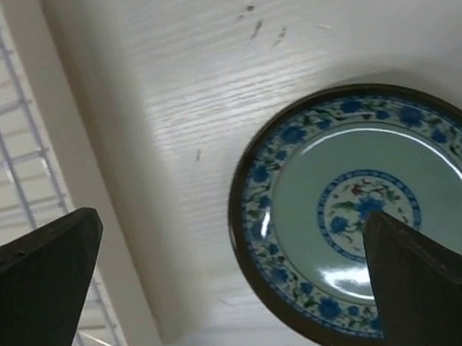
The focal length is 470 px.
How far are the fingers' ends from the blue-patterned plate near (346, 206), in millimeters? Answer in a sentence.
The fingertips are 118 mm from the blue-patterned plate near (346, 206).

